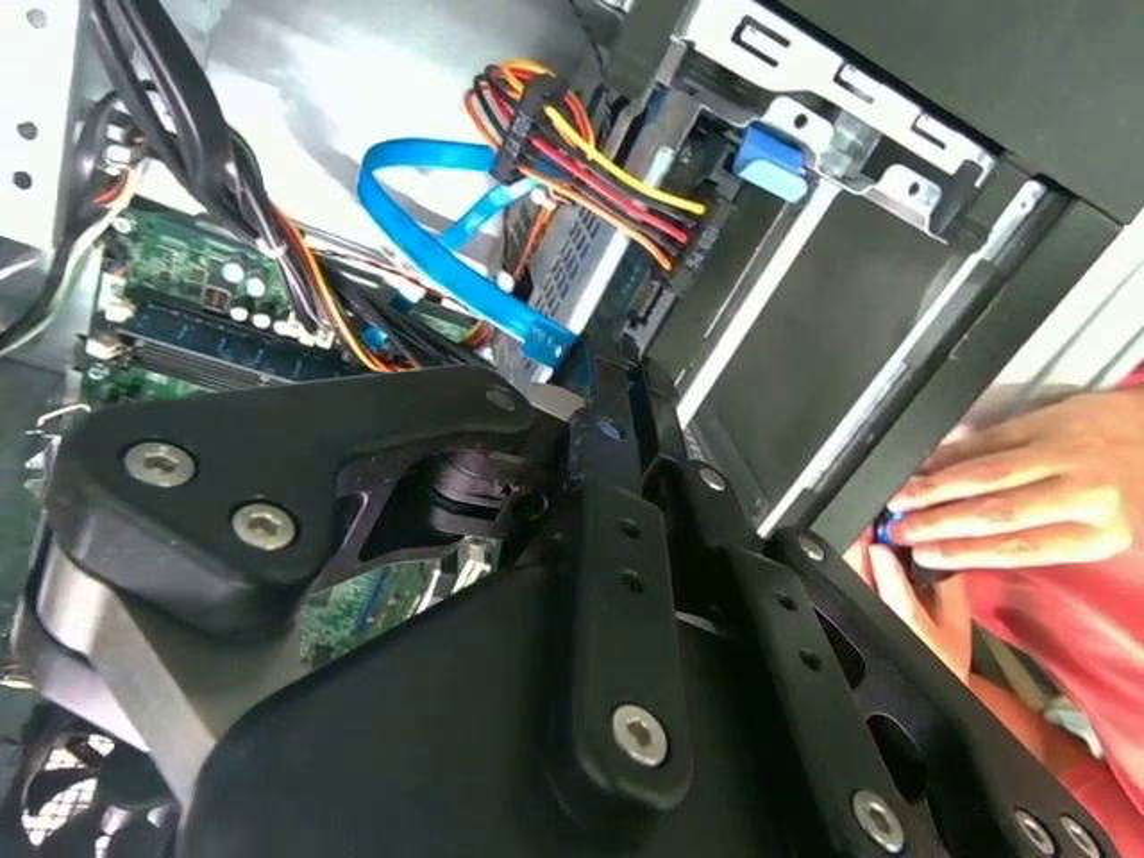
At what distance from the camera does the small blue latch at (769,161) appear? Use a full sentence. In this image, the depth of the small blue latch at (769,161) is roughly 158 mm.
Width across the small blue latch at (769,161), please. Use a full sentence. From the image, the width of the small blue latch at (769,161) is estimated at 17 mm.
